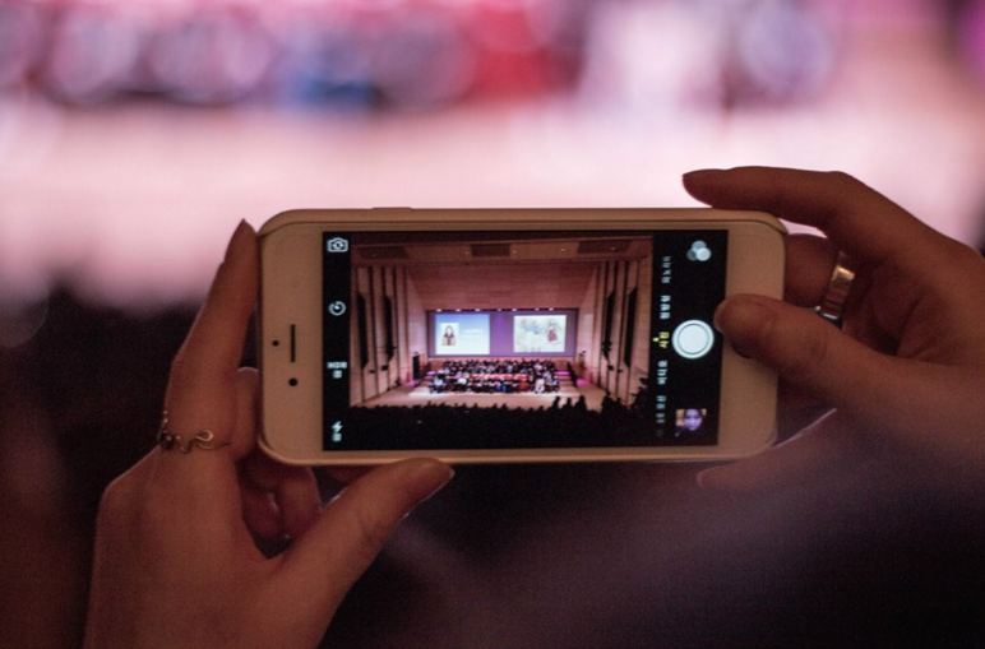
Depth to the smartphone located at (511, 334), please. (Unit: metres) approx. 0.167m
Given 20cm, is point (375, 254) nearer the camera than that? yes
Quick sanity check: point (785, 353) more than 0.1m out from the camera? yes
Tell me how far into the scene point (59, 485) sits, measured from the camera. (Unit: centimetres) approx. 23.3cm
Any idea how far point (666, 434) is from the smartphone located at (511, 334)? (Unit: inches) approx. 1.9in
